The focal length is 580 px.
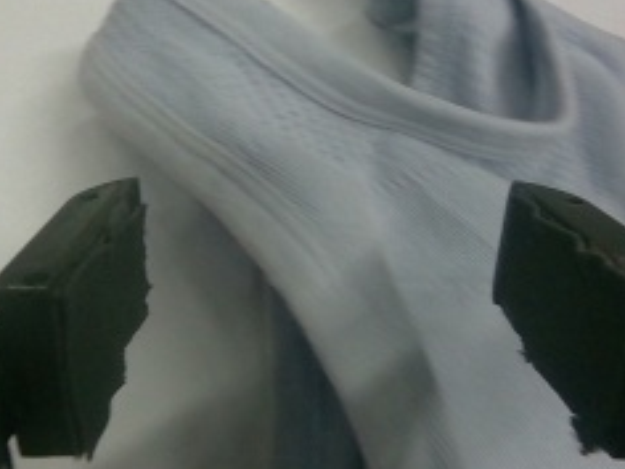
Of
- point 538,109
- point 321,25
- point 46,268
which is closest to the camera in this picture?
point 46,268

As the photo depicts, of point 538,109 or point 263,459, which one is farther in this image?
point 538,109

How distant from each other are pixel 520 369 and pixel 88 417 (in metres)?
0.116

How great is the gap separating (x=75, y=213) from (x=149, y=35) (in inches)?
3.74

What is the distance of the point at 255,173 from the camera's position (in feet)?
0.481

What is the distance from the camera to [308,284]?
0.133 meters

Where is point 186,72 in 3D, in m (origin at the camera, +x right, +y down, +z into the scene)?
(-0.036, -0.046, 0.158)

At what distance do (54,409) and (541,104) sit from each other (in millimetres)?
179

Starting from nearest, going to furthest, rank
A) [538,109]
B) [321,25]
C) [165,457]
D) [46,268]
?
[46,268]
[165,457]
[538,109]
[321,25]

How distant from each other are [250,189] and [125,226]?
0.060 meters

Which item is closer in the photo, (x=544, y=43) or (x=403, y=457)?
(x=403, y=457)

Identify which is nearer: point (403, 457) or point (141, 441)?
point (403, 457)

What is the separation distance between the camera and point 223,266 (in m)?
0.172

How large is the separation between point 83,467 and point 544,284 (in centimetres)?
11.2

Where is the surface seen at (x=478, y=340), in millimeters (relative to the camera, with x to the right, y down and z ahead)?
(42, 27, 152)

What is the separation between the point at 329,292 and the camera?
0.439 feet

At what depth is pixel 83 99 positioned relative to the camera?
18.7 cm

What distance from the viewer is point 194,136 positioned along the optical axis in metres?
0.152

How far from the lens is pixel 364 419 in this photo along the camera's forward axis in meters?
0.121

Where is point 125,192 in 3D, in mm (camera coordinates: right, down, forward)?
(-32, -7, 95)

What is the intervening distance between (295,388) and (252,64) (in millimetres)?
90

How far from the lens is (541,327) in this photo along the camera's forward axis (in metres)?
0.092

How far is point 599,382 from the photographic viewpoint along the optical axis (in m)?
0.079
